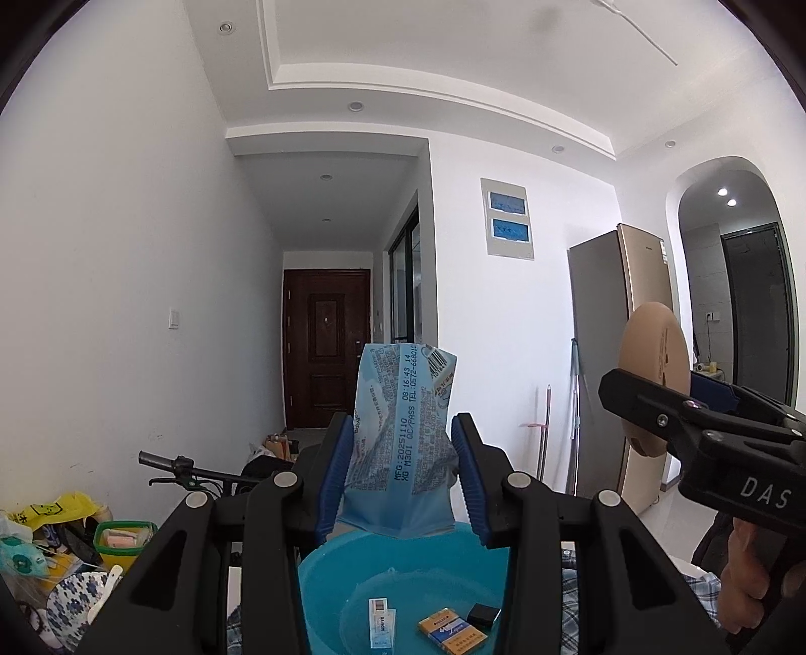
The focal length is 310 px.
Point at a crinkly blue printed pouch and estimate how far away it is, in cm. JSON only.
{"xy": [401, 444], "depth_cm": 9.4}
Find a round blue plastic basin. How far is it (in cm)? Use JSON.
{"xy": [328, 570], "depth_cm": 34.7}
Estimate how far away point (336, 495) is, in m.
0.078
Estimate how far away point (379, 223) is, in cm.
320.3
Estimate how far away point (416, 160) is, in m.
1.842
